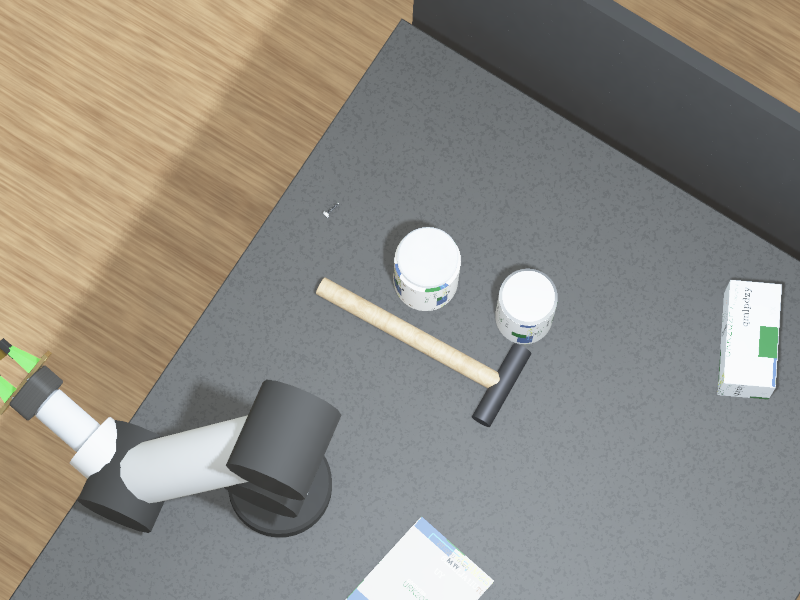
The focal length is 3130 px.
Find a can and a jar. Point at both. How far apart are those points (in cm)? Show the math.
Can: pixel (526, 306), depth ≈ 392.5 cm
Jar: pixel (426, 269), depth ≈ 392.1 cm
Offset in the image plane ≈ 13.4 cm
Depth offset = 392.5 − 392.1 = 0.4 cm
Straight-line distance = √(offset in the image plane² + depth offset²) = √(13.4² + 0.4²) = 13.4 cm
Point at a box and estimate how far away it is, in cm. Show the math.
Pixel: (749, 339)
Edge pixels: (746, 397), (753, 282)
Span in pixels = √((753 − 746)² + (397 − 282)²) = 115 px
Physical span ≈ 14.7 cm
Depth = focal length × physical span ÷ span in pixels = 3130 × 14.7 ÷ 115 = 400.1 cm
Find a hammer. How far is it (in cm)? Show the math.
Pixel: (437, 349)
Edge pixels: (321, 283), (510, 390)
Span in pixels = √((510 − 321)² + (390 − 283)²) = 217 px
Physical span ≈ 27.9 cm
Depth = focal length × physical span ÷ span in pixels = 3130 × 27.9 ÷ 217 = 402.4 cm
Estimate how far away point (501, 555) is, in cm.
395.8
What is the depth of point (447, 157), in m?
4.086
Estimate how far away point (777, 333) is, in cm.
396.1
